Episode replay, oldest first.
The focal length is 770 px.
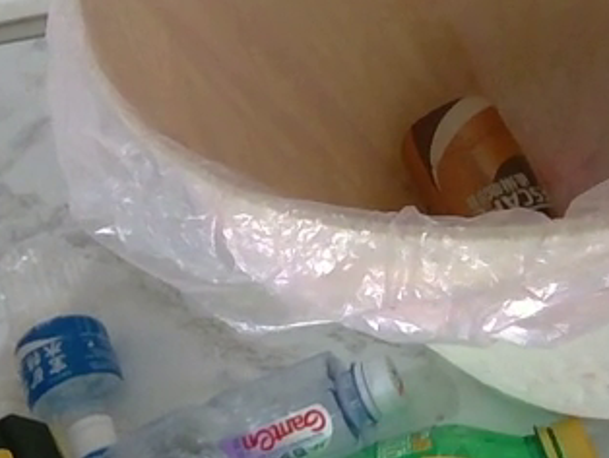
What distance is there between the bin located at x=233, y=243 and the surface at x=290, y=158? About 172 millimetres.
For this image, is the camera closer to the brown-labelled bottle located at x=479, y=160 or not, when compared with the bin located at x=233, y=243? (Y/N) N.
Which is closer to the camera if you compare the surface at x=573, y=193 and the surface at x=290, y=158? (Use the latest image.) The surface at x=290, y=158.
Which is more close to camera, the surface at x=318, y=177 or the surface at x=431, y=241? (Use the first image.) The surface at x=431, y=241.
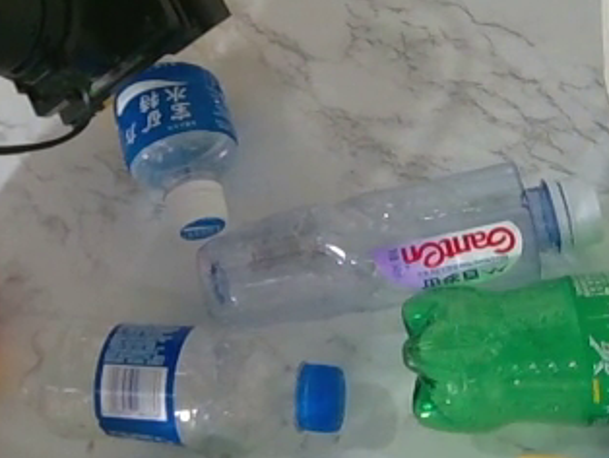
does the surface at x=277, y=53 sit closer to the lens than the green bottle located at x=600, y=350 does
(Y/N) N.
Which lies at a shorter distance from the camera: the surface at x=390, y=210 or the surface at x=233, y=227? The surface at x=390, y=210.
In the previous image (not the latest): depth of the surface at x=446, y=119 About 426 millimetres.
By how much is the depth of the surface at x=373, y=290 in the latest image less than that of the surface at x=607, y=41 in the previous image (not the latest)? 89 millimetres.
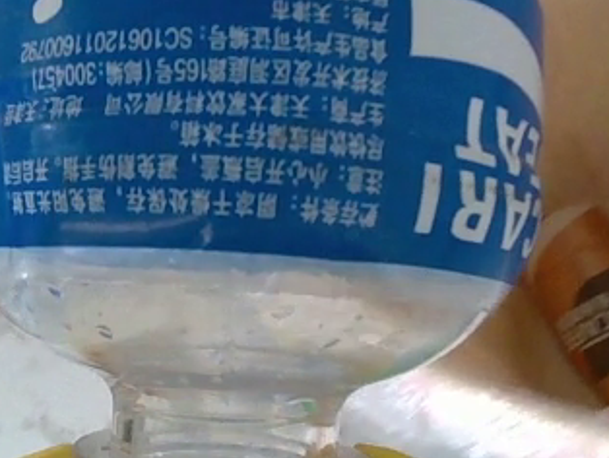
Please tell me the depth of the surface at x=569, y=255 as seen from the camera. About 444 millimetres.
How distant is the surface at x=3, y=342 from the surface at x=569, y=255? About 523 millimetres.
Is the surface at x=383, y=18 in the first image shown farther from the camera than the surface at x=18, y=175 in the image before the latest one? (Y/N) N.
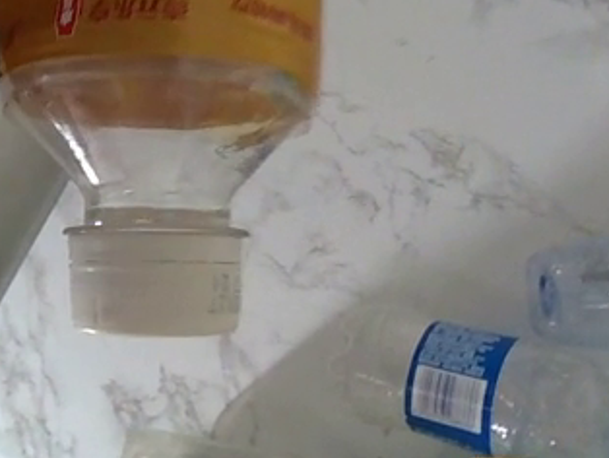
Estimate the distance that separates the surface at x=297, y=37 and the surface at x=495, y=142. About 345 millimetres.
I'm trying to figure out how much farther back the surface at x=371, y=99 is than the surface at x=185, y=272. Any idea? About 377 millimetres.
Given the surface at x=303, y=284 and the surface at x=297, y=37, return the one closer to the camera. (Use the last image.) The surface at x=297, y=37.
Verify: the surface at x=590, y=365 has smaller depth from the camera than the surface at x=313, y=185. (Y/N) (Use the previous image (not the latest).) N.
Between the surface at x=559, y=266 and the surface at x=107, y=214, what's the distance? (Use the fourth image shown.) About 288 millimetres.
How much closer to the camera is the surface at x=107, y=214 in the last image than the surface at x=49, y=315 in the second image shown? 314 millimetres.
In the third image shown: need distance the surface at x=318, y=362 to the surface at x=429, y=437 About 134 millimetres.
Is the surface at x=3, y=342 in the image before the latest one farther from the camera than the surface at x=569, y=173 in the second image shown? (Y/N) Y.
